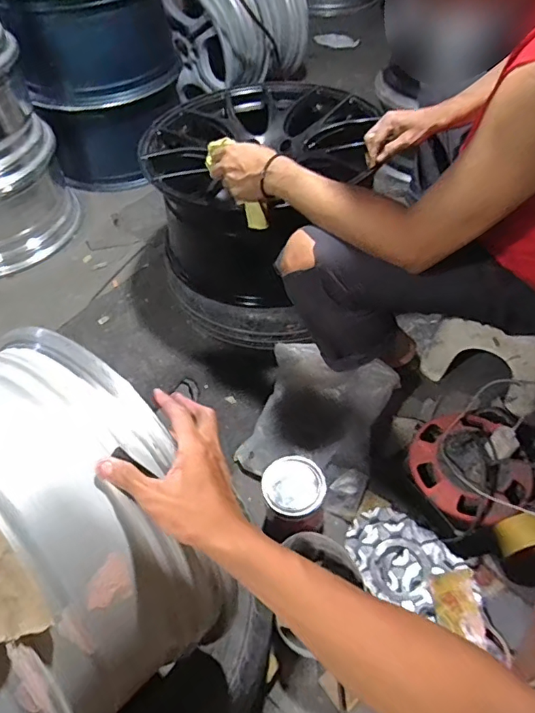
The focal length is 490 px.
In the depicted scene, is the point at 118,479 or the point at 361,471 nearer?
the point at 118,479

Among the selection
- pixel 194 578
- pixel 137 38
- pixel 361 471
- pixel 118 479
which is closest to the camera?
pixel 118 479

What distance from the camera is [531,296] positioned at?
75.9 centimetres

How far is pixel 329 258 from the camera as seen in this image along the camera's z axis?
0.68 m

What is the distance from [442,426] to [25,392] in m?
0.69

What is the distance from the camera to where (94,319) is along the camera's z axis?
1211 millimetres

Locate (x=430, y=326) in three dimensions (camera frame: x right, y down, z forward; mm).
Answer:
(373, -69, 1119)

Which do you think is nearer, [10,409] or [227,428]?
[10,409]

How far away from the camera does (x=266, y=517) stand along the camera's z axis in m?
0.86

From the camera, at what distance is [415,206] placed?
0.61 m

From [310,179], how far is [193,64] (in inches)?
47.72

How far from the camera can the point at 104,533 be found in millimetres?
438

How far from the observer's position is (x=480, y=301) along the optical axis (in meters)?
0.75

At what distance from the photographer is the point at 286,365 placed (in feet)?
3.24

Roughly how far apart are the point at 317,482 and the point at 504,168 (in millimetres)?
512

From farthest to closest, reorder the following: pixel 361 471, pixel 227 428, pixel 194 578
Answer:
pixel 227 428 > pixel 361 471 > pixel 194 578

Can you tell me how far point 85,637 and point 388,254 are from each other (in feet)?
1.84

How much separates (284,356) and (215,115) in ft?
1.85

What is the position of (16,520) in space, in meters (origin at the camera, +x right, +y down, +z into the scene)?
(-0.206, 0.135, 0.403)

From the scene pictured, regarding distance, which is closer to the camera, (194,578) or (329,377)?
(194,578)

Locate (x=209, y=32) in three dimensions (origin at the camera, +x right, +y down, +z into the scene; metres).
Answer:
(-0.181, -1.011, 1.525)

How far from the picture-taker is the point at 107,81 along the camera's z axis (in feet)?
4.47

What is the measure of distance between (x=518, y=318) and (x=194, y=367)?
0.66m
